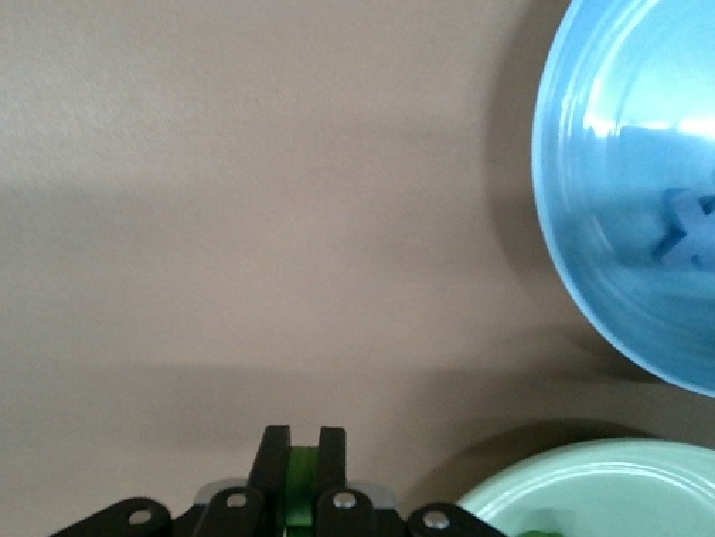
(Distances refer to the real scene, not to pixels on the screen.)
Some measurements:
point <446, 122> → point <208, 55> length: 10 cm.
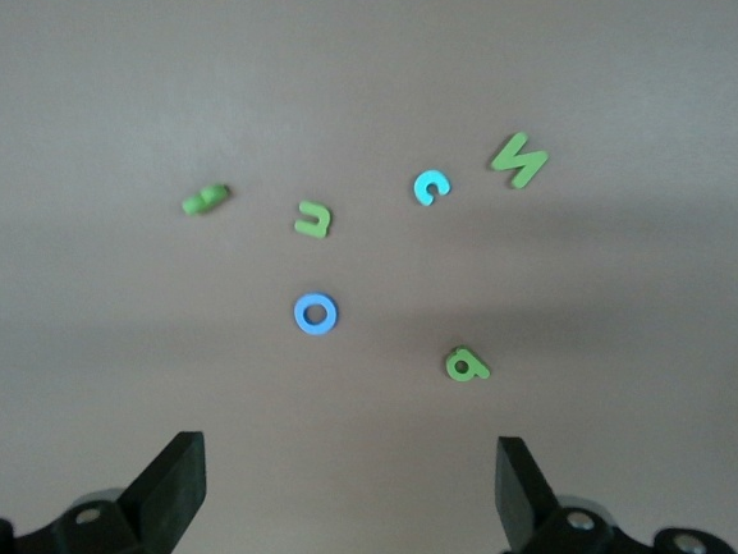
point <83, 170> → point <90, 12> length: 11 cm.
